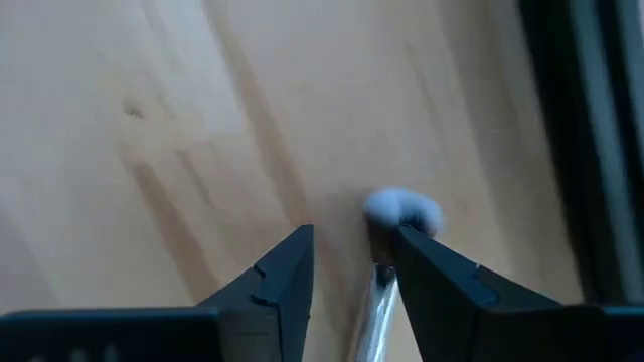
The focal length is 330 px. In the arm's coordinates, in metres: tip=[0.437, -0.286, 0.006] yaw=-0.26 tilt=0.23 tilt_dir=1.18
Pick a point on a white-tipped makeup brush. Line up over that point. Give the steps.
White-tipped makeup brush: pixel (399, 212)
Going straight down, the gripper lands at: (359, 233)
Gap right in the image ≈ 0.013 m
Gap up in the image ≈ 0.008 m
Image right, in the arm's axes = (cos(yaw), sin(yaw)) = (cos(-0.26), sin(-0.26)) = (0.966, -0.257)
Image up, in the arm's axes = (-sin(yaw), cos(yaw)) = (0.257, 0.966)
Move = gap right * image right + gap up * image up = 0.013 * (0.966, -0.257) + 0.008 * (0.257, 0.966) = (0.015, 0.004) m
New position = tip + move = (0.437, -0.286) + (0.015, 0.004) = (0.452, -0.282) m
Distance to move = sqrt(0.015^2 + 0.004^2) = 0.016 m
Lined up before moving (within 0.02 m)? 0.016 < 0.02, so yes
